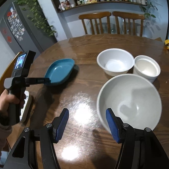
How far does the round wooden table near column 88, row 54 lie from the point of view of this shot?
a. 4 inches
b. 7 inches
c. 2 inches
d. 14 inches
d. 14 inches
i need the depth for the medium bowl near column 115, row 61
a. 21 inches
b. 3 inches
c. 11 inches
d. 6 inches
c. 11 inches
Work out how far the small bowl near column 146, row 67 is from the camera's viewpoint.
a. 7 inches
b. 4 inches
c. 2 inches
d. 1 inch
a. 7 inches
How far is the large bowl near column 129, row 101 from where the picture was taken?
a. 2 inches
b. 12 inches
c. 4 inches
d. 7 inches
d. 7 inches
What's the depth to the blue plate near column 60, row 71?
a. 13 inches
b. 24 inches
a. 13 inches
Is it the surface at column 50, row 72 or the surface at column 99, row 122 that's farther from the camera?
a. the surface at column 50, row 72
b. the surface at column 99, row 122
a. the surface at column 50, row 72
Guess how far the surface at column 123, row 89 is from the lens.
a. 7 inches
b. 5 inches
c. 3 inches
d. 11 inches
a. 7 inches
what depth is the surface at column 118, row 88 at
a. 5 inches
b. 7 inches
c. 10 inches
b. 7 inches
